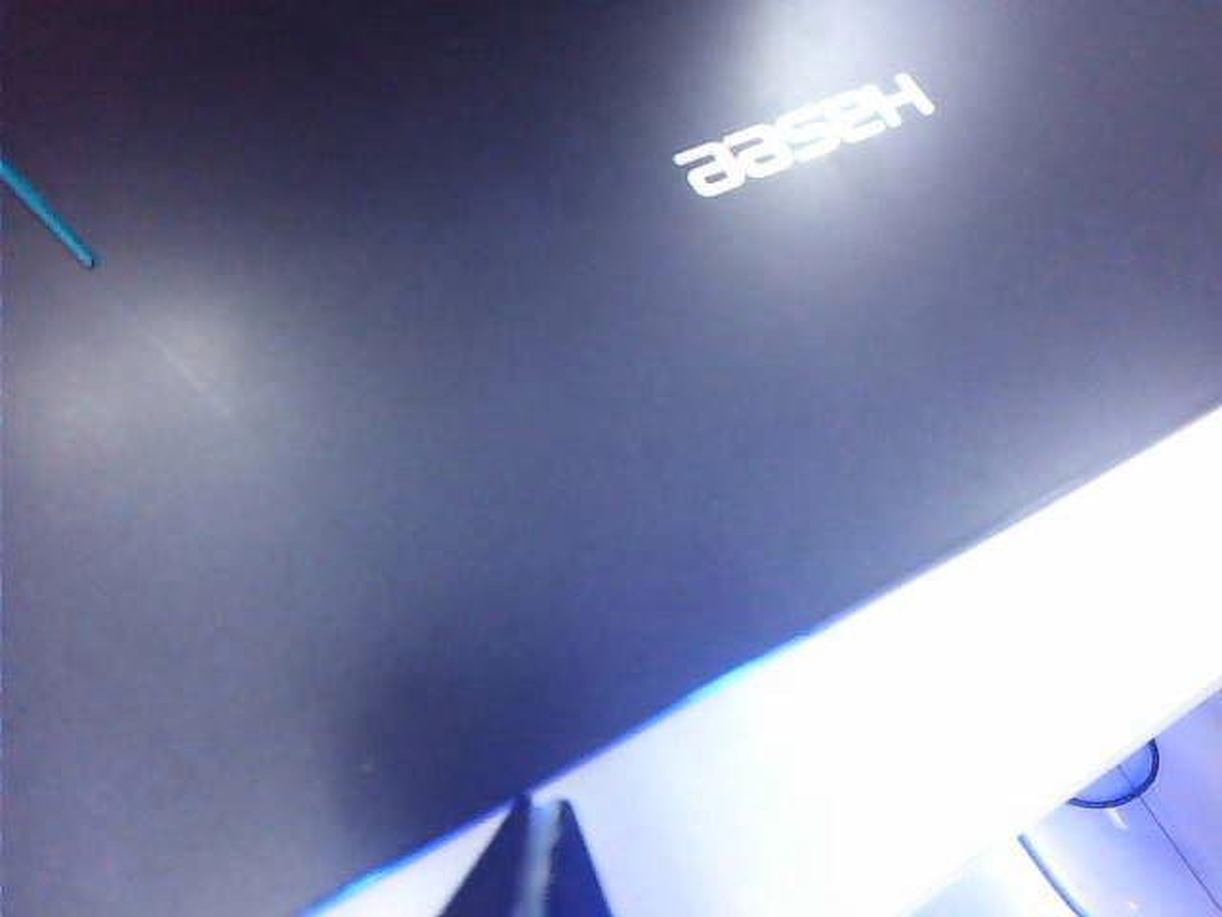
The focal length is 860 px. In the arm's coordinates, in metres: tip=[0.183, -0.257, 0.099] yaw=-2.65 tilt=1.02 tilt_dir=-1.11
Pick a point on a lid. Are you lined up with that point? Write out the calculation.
Lid: at (480, 383)
Where the gripper would land if it went straight down: (543, 816)
Gap right in the image ≈ -0.013 m
Gap up in the image ≈ 0.062 m
Image right, in the arm's axes = (cos(yaw), sin(yaw)) = (cos(-2.65), sin(-2.65)) = (-0.882, -0.472)
Image up, in the arm's axes = (-sin(yaw), cos(yaw)) = (0.472, -0.882)
Move = gap right × image right + gap up × image up = -0.013 × (-0.882, -0.472) + 0.062 × (0.472, -0.882) = (0.041, -0.049) m
Target = tip + move = (0.183, -0.257) + (0.041, -0.049) = (0.224, -0.306) m
Length of the move = √(0.041² + (-0.049)²) = 0.064 m
Lined up (within 0.02 m)? 0.064 ≥ 0.02, so no
